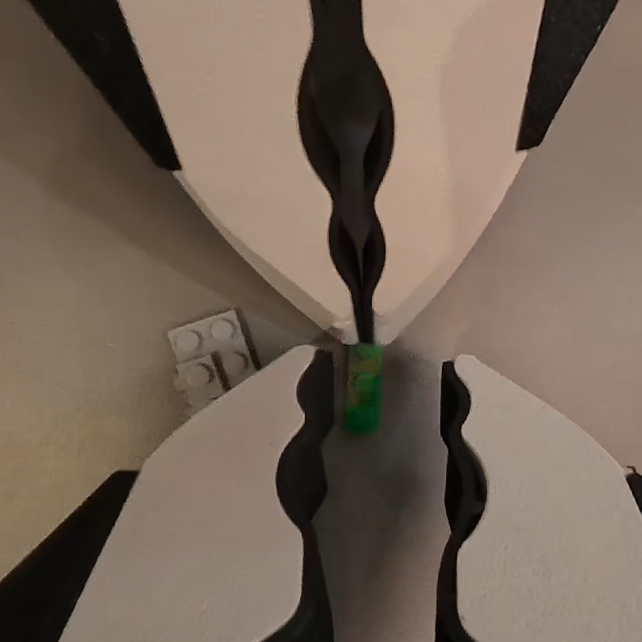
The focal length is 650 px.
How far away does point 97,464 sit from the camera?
0.513ft

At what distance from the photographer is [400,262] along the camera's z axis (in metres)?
0.13

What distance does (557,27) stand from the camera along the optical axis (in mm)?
99

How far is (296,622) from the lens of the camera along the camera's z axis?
0.07 metres

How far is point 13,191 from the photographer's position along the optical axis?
15.7 cm
